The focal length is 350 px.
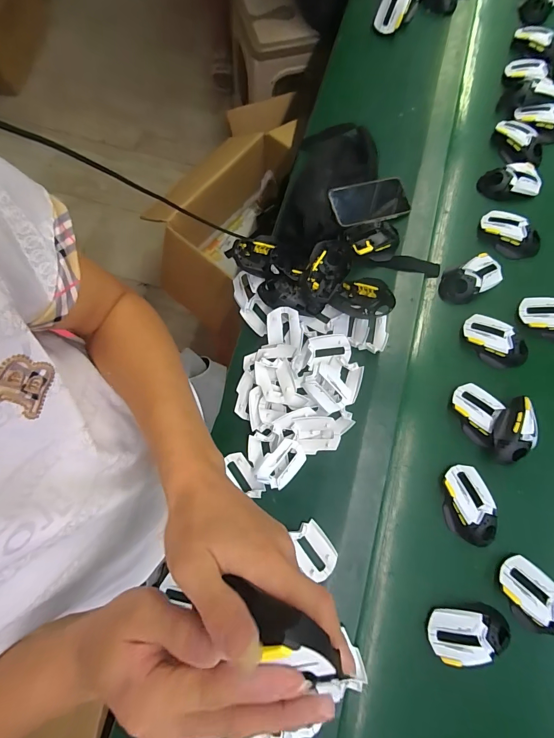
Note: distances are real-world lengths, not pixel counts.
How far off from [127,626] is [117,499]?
110 mm

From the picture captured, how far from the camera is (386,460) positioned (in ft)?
1.917

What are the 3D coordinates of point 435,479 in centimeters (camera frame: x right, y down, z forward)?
(25.8, 17.7, 56.6)

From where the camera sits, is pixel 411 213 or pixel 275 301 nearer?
pixel 275 301

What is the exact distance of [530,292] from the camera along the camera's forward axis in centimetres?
61.1

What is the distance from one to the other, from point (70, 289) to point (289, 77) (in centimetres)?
128.1

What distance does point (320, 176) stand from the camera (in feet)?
2.055

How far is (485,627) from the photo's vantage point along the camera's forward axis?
1.639 ft

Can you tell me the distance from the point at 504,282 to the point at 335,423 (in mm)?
414

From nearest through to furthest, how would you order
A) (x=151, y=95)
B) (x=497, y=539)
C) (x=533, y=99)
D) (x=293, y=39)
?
(x=497, y=539)
(x=533, y=99)
(x=293, y=39)
(x=151, y=95)

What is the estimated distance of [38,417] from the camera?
253mm

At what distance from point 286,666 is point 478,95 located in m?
1.009

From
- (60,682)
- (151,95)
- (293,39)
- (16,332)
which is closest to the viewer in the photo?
(16,332)

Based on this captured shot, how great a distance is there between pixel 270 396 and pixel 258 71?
1.181 metres

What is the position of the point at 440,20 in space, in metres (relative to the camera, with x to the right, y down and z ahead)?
(0.374, -0.796, 0.744)

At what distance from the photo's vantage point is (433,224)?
25.98 inches

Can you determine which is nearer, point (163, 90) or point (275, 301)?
point (275, 301)

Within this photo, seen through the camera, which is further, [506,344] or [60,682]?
[506,344]

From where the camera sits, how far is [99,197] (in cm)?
156.3

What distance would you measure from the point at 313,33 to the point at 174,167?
0.736m

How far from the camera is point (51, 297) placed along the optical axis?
0.870ft

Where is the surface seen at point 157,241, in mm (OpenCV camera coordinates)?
(-482, -528, 1457)

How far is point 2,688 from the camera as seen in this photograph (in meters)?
0.267
